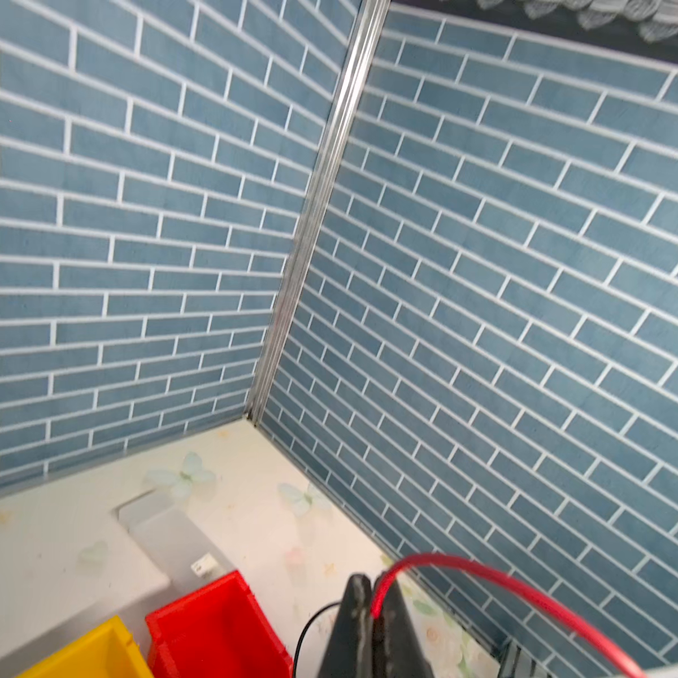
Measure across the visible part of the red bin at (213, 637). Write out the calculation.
Physical size ≈ 13.5 cm
Opposite edges: (147, 624), (269, 624)
Size in the image = 269 - 147 = 122 px
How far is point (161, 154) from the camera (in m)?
0.511
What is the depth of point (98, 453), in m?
0.678
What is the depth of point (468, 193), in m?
0.606
